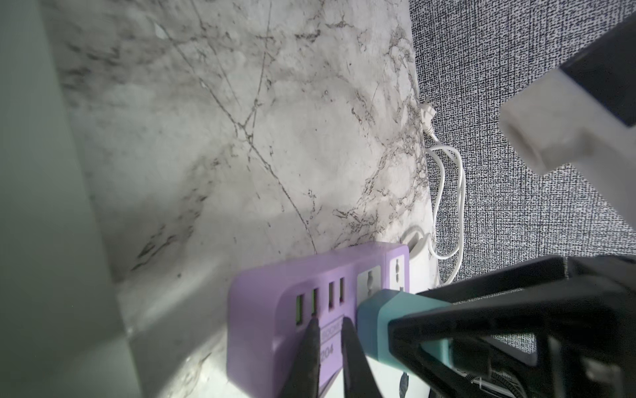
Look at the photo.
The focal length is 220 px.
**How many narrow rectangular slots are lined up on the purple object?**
Four

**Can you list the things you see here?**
A purple power strip, a teal block, a white cable, a marble-patterned surface, grey woven fabric and parts of a gripper.

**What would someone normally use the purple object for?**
Powering and charging electrical devices

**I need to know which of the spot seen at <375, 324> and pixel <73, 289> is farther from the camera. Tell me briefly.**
The spot seen at <375, 324> is the more distant one.

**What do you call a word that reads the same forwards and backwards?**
A palindrome

